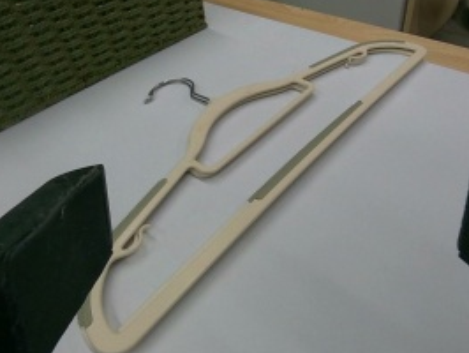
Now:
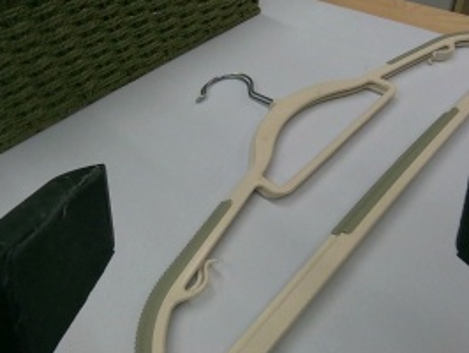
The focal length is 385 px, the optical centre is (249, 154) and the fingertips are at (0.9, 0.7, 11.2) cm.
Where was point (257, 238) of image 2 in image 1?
[186, 208]
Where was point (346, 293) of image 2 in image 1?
[254, 246]
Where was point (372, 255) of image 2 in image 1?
[279, 216]
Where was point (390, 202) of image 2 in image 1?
[298, 175]
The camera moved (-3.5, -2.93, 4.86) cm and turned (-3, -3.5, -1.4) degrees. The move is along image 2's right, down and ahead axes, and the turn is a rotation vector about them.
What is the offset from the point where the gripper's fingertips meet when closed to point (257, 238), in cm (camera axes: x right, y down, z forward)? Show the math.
In image 1: (186, 208)
Lens distortion: small
Corrected for the turn = (186, 208) rotated by (3, 3.5, 1.4) degrees = (209, 186)
Disparity in y = 186 − 238 = -52 px
Pixels from centre = 186 − 154 = 32 px
Depth = (focal length × move down − pixels from centre × move ahead) ÷ disparity = (385 × (-2.93) − 32 × 4.86) ÷ (-52) = (-1128.05 − 155.52) ÷ (-52) = -1283.57 ÷ (-52) = 24.7 cm
Right of the camera = (x − centre x) × depth ÷ focal length = (257 − 249) × 24.7 ÷ 385 = 0.5 cm
Down from the camera = (y − centre y) × depth ÷ focal length = (238 − 154) × 24.7 ÷ 385 = 5.4 cm
Offset = (right, down, depth) − fingertips = (0.5, 5.4, 24.7) − (0.9, 0.7, 11.2) = (-0.4, 4.7, 13.5) cm
Would closing now pinch that exact spot? no
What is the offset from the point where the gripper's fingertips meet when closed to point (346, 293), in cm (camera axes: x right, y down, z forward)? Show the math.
In image 1: (254, 246)
Lens distortion: small
Corrected for the turn = (254, 246) rotated by (3, 3.5, 1.4) degrees = (275, 226)
Disparity in x = 275 − 346 = -71 px
Pixels from centre = 275 − 249 = 26 px
Depth = (focal length × move right − pixels from centre × move ahead) ÷ disparity = (385 × (-3.5) − 26 × 4.86) ÷ (-71) = (-1347.5 − 126.36) ÷ (-71) = -1473.86 ÷ (-71) = 20.8 cm
Right of the camera = (x − centre x) × depth ÷ focal length = (346 − 249) × 20.8 ÷ 385 = 5.2 cm
Down from the camera = (y − centre y) × depth ÷ focal length = (293 − 154) × 20.8 ÷ 385 = 7.5 cm
Offset = (right, down, depth) − fingertips = (5.2, 7.5, 20.8) − (0.9, 0.7, 11.2) = (4.3, 6.8, 9.6) cm
Would closing now pinch that exact spot? no
